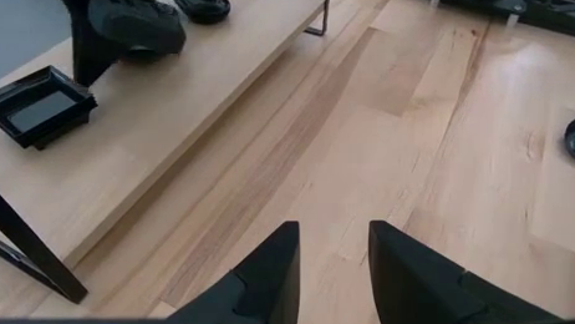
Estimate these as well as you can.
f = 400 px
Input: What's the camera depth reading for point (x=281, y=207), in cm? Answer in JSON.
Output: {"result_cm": 33.8}
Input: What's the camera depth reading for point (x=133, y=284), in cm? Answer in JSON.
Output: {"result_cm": 29.1}
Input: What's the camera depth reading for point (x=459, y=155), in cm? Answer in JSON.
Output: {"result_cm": 38.0}
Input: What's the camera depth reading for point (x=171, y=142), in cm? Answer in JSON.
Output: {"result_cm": 32.3}
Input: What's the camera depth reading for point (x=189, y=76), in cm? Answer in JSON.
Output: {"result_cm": 37.9}
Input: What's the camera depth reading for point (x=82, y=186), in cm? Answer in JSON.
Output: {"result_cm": 29.2}
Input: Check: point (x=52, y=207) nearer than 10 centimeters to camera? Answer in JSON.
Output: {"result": false}
